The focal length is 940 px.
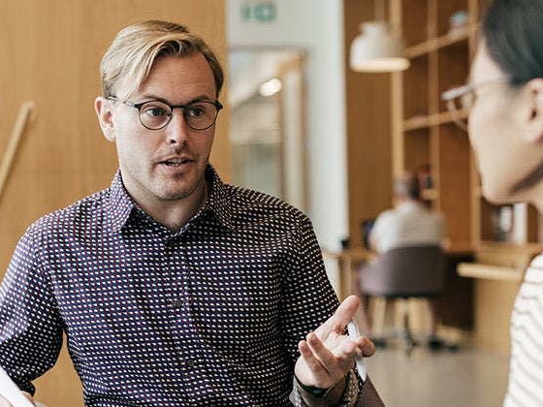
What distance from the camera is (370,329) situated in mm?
7646

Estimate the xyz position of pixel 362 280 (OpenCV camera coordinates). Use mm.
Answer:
(677, 578, 7092)

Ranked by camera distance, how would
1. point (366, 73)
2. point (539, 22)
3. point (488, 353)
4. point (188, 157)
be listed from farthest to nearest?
1. point (366, 73)
2. point (488, 353)
3. point (188, 157)
4. point (539, 22)

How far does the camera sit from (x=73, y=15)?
9.73 ft

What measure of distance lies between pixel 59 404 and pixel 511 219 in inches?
185

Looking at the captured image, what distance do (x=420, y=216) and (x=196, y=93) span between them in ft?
16.9

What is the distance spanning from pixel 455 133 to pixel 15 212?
5014 mm

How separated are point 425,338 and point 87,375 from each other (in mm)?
5958

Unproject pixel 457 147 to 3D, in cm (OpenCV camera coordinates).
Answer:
(147, -44, 753)

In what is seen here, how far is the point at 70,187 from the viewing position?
3011 millimetres

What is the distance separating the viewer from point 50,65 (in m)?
2.96

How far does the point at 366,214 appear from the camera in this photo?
8.80 meters

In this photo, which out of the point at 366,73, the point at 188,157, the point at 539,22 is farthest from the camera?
the point at 366,73

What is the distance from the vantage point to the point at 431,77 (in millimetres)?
7730

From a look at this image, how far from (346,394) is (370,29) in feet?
17.9

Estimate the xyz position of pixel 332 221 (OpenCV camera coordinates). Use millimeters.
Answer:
(568, 169, 8893)

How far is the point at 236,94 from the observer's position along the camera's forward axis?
10.1 metres

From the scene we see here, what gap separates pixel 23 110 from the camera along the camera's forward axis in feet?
8.78

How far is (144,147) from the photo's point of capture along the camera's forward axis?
169 cm

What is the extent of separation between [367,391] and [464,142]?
5.98 metres

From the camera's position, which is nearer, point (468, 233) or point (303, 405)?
point (303, 405)

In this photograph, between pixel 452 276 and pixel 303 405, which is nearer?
pixel 303 405

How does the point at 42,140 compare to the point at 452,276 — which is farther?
the point at 452,276
